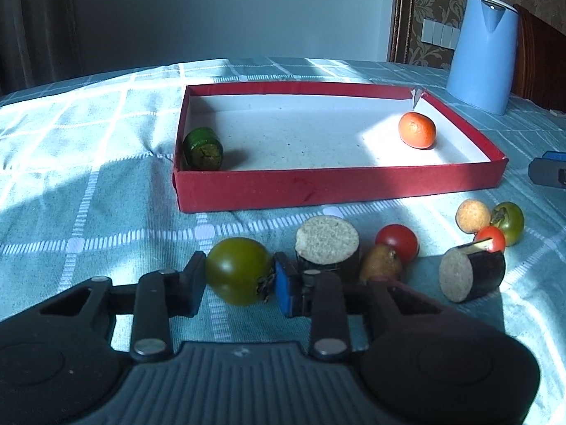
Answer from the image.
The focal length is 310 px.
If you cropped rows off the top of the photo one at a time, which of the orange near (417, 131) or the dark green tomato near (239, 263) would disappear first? the orange
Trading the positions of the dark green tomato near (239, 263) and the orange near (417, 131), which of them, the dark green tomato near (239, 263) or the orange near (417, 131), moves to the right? the dark green tomato
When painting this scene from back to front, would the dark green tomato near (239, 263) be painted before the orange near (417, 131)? no
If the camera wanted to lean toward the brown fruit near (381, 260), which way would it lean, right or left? right
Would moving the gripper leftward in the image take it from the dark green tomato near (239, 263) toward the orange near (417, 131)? no
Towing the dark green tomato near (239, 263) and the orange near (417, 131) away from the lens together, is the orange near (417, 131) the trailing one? no
